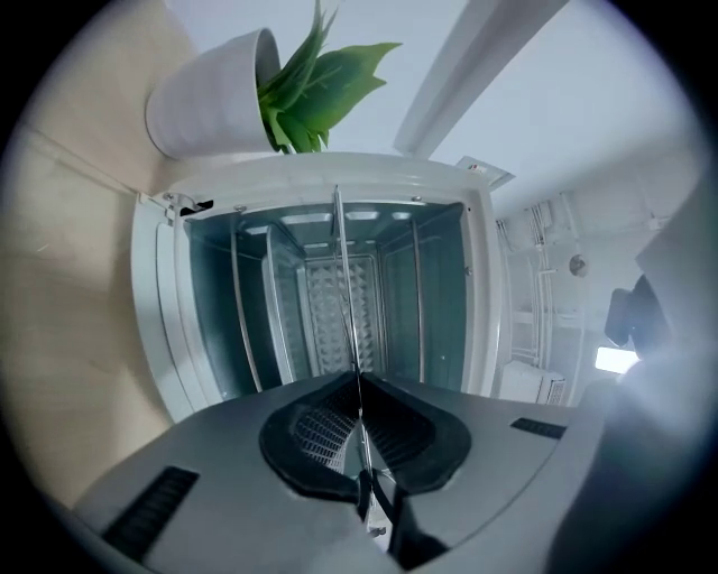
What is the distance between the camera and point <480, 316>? I'd say 12.2 cm.
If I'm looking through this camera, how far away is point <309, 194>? Approximately 9.8 cm.
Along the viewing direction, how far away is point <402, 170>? 10.0 cm or so.
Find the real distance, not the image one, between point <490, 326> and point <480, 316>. ~1.3 cm
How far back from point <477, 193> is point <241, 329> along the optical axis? 3.3 cm behind.
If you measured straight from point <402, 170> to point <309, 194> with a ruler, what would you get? roughly 6.4 cm
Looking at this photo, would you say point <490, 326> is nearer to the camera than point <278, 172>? No
